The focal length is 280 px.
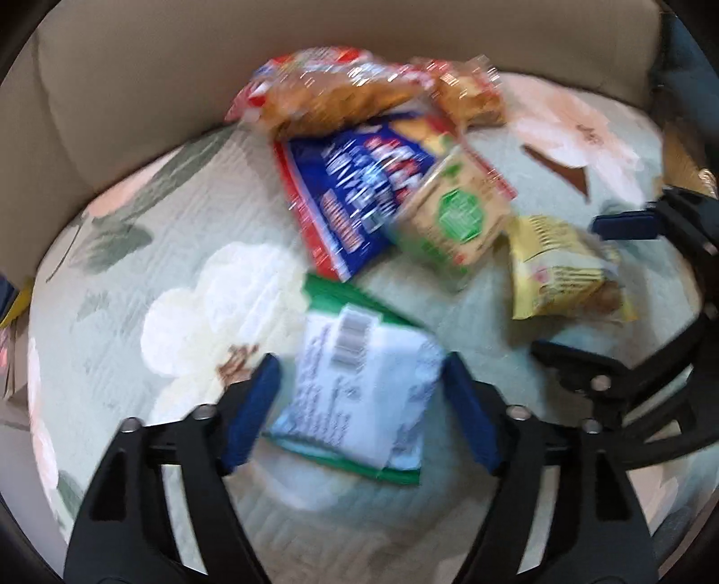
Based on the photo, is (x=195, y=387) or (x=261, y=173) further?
(x=261, y=173)

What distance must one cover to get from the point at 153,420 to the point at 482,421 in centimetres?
17.2

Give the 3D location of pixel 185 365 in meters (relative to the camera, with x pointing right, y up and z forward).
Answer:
(-0.100, -0.041, 0.133)

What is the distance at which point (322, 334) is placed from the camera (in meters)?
0.114

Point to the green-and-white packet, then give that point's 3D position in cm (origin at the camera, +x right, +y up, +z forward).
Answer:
(360, 382), at (0.0, -3.5, 10.6)

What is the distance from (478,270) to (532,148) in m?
0.154

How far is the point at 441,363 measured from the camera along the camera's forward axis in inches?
4.33

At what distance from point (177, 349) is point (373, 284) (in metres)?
0.120

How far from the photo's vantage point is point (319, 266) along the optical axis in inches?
5.21

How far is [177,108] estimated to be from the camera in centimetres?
15.5

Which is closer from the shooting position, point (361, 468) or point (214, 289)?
point (361, 468)

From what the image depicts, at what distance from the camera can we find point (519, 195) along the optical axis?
0.526 feet

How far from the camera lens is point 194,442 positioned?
0.061m

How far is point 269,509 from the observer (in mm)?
99

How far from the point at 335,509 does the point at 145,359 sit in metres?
0.141

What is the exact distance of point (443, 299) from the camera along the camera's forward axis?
0.132m

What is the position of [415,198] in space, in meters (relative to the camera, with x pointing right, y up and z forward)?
(0.024, 0.041, 0.114)

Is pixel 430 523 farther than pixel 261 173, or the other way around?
pixel 261 173
